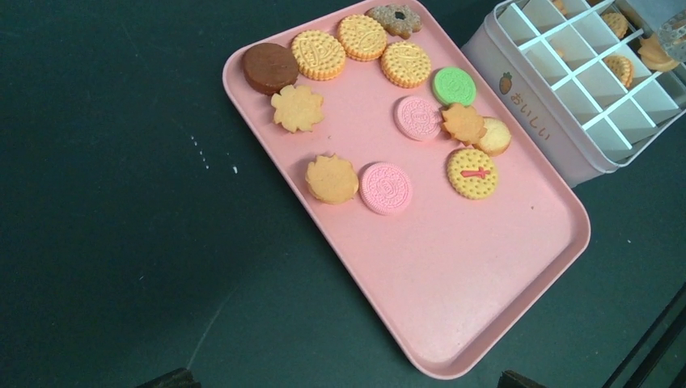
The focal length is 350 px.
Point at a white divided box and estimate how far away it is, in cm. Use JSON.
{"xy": [620, 113], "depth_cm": 33.9}
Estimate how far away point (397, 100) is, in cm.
32.2
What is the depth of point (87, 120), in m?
0.256
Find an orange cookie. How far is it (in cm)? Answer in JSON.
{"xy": [463, 121], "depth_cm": 31.7}
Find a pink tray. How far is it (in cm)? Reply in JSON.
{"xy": [453, 263], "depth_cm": 28.7}
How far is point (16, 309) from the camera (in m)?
0.212
